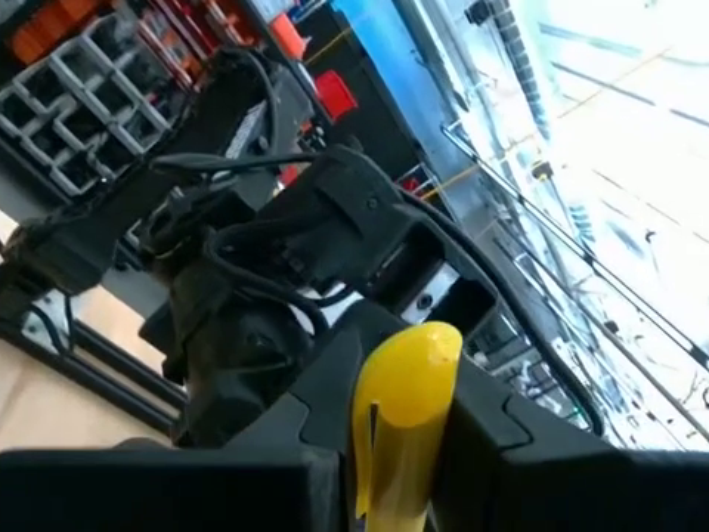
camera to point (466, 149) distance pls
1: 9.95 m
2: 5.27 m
2
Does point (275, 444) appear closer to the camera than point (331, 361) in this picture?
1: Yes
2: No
1
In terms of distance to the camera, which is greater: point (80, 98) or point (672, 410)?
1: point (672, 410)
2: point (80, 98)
1
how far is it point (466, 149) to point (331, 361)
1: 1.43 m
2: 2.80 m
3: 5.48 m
3
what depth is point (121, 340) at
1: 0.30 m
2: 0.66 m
2
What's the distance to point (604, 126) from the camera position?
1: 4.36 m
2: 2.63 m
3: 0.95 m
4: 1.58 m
1
